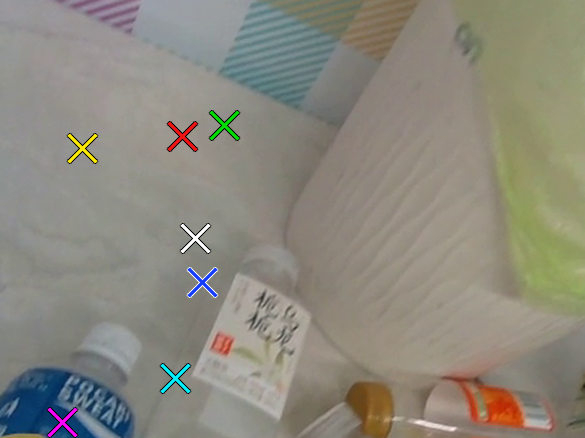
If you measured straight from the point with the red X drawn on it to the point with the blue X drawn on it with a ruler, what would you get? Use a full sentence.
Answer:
The estimated distance from the point with the blue X drawn on it to the point with the red X drawn on it is 5.5 in.
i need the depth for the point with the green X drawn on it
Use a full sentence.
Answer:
The point with the green X drawn on it is at a depth of 20.3 in.
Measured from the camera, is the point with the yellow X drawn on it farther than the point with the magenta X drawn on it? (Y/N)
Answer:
Y.
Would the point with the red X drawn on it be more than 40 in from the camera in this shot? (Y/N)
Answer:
N.
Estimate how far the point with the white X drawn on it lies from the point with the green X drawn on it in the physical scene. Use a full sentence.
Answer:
distance from the point with the green X drawn on it to the point with the white X drawn on it is roughly 5.3 in
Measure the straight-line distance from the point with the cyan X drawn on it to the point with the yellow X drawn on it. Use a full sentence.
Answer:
The 3D distance between the point with the cyan X drawn on it and the point with the yellow X drawn on it comes to 7.4 in.
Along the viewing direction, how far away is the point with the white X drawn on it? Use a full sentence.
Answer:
Measured from the camera, the point with the white X drawn on it is 16.8 in away.
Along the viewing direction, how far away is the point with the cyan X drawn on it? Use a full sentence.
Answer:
Seen from the camera, the point with the cyan X drawn on it lies at a depth of 13.9 in.
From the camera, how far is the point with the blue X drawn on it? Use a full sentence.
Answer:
The camera is separated from the point with the blue X drawn on it by 15.9 in.
